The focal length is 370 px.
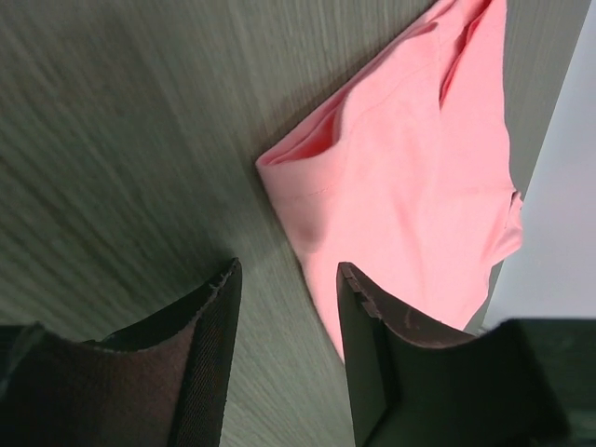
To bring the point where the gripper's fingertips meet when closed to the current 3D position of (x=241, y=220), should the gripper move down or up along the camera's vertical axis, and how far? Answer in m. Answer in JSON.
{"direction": "up", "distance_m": 0.020}

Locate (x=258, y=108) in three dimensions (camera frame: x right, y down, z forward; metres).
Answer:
(-0.014, -0.041, 0.127)

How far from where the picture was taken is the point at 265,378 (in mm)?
208

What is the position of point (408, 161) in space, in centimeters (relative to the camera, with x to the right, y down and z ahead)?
(6.3, -3.7, 20.9)

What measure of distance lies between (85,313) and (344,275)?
3.29 inches

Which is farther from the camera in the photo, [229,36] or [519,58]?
[519,58]

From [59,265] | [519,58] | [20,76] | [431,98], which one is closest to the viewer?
[20,76]

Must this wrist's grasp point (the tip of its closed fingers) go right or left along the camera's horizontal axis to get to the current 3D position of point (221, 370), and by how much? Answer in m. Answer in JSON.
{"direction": "left", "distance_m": 0.020}

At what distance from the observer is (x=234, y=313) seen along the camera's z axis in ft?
0.435

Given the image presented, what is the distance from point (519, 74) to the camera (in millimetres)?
324

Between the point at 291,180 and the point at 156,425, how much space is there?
9.5 centimetres

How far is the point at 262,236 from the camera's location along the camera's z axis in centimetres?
15.6

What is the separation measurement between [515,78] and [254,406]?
13.34 inches

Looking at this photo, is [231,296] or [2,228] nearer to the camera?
[2,228]

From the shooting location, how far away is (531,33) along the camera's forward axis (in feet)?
0.999

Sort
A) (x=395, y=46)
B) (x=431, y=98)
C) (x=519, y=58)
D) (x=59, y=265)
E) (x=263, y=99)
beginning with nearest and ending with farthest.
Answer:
(x=59, y=265)
(x=263, y=99)
(x=395, y=46)
(x=431, y=98)
(x=519, y=58)

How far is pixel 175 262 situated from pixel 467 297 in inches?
20.18

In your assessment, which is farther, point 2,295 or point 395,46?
point 395,46

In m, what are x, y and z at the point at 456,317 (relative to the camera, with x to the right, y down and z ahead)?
(0.233, 0.135, 0.537)

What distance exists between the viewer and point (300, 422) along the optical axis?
27.2cm

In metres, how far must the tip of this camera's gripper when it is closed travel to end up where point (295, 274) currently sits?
0.038

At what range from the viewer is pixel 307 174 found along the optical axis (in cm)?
14.0

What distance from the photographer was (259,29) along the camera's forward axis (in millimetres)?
114

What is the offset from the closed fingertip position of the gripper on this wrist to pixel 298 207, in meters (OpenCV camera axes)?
(0.003, -0.026, 0.002)

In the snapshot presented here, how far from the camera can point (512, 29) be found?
0.270 metres

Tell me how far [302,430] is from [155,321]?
243mm

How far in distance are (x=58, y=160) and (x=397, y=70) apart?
0.464 feet
